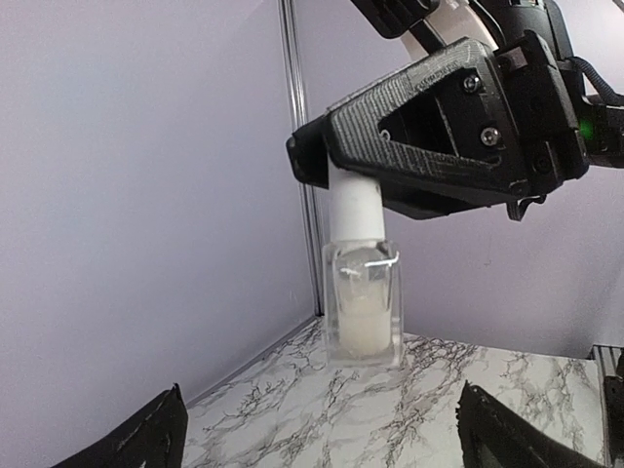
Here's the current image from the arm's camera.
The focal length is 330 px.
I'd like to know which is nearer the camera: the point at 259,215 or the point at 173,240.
point at 173,240
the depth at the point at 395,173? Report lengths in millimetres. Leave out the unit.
93
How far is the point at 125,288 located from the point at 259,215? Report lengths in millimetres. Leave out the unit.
345
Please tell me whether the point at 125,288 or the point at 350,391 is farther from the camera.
point at 350,391
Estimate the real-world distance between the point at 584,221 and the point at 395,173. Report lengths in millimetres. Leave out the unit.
648
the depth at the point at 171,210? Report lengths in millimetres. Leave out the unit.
563
